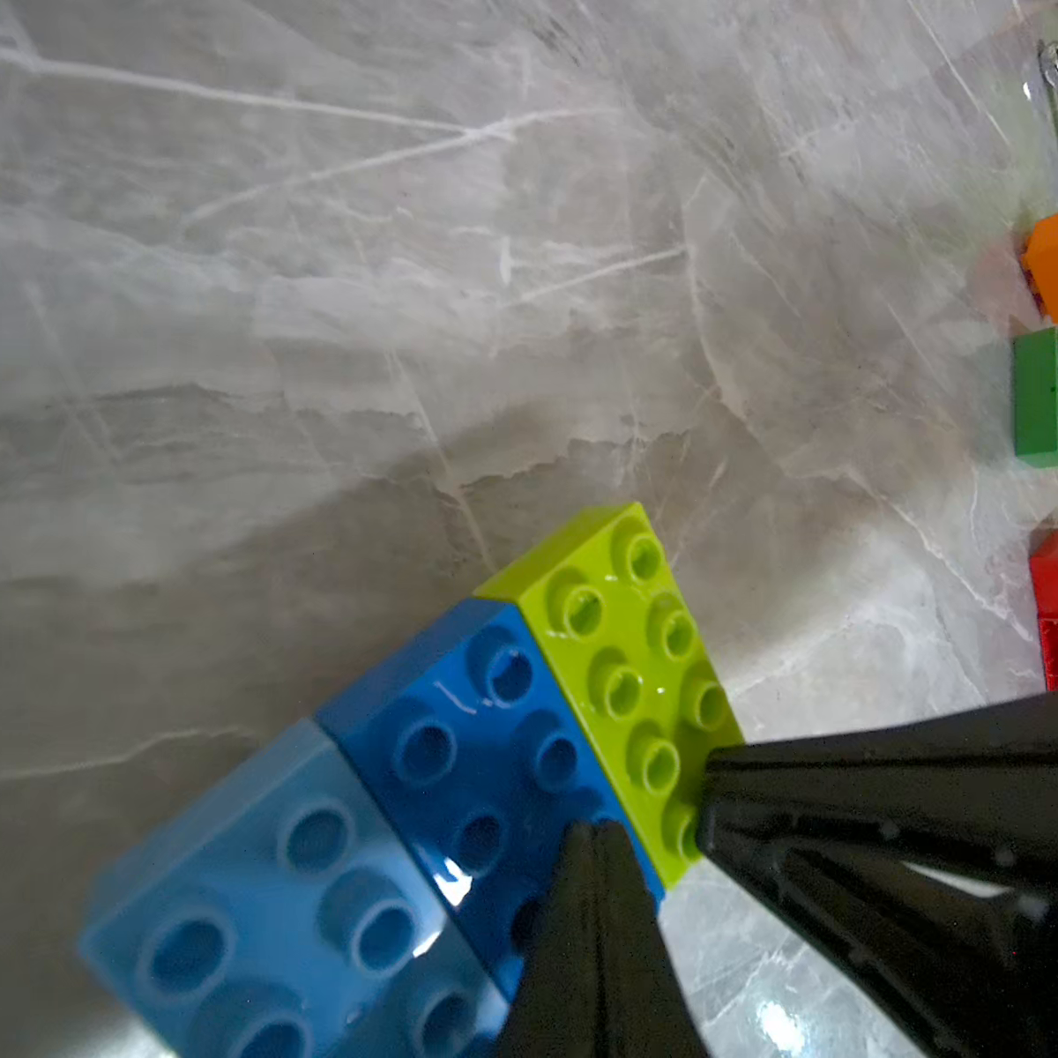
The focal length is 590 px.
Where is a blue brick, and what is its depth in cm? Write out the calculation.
Position in the image: (456, 729)
Edges: (412, 849), (583, 734)
Size in pixels = √((583 - 412)² + (849 - 734)²) = 206 px
Real size ≈ 3.0 cm
Depth = focal length × real size / size in pixels = 590 × 3.0 / 206 = 8.6 cm
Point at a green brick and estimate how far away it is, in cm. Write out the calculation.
Position in the image: (1049, 354)
Edges: (1048, 329), (1050, 466)
Size in pixels = √((1050 - 1048)² + (466 - 329)²) = 137 px
Real size ≈ 6.9 cm
Depth = focal length × real size / size in pixels = 590 × 6.9 / 137 = 29.7 cm
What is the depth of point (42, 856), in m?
0.091
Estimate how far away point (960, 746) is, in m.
0.098
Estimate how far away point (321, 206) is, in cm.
12.0
